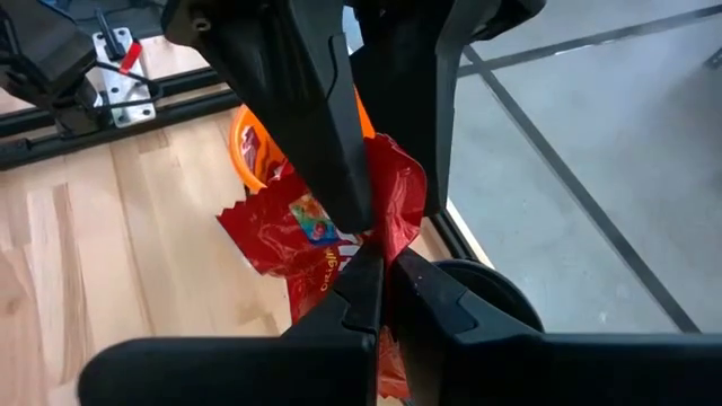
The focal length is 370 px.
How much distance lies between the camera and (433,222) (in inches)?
19.05

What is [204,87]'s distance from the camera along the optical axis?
55.0cm

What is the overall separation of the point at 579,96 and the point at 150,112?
2033 mm

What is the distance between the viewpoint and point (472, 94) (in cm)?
180.1

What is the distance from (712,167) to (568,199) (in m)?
0.834

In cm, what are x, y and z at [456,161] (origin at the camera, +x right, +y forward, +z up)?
(41.8, 158.6, 17.2)

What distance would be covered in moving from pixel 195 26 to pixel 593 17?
2.828 metres

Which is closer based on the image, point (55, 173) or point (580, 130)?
point (55, 173)

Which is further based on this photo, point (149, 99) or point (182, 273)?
point (149, 99)

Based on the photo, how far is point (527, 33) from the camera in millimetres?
2087

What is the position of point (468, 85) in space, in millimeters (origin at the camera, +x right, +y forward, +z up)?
(545, 1828, 582)

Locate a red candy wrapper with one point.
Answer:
(327, 232)

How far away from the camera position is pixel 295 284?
124 millimetres

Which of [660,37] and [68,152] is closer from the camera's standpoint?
[68,152]

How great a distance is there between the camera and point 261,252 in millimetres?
125

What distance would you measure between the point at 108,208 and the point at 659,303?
175.6 centimetres

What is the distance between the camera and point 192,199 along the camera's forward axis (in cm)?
46.5

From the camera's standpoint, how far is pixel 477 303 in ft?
0.228
